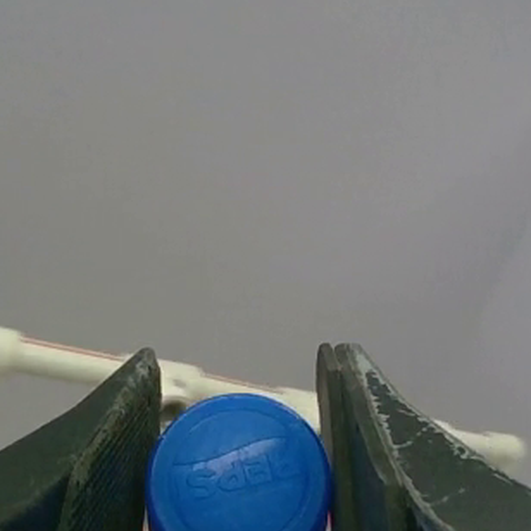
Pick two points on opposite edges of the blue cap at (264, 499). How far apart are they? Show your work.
Physical span ≈ 2.7 cm
Edge pixels: (147, 499), (330, 499)
Span in the image = 330 − 147 = 183 px
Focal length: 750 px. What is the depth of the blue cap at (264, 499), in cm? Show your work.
Distance from the camera = focal length × physical span / span in the image = 750 × 2.7 / 183 = 11.1 cm
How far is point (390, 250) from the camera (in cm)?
92.5
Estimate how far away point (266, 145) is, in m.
0.795
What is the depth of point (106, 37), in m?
0.681
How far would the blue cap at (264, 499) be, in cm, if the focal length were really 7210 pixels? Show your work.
Distance from the camera = focal length × physical span / span in the image = 7210 × 2.7 / 183 = 106.4 cm
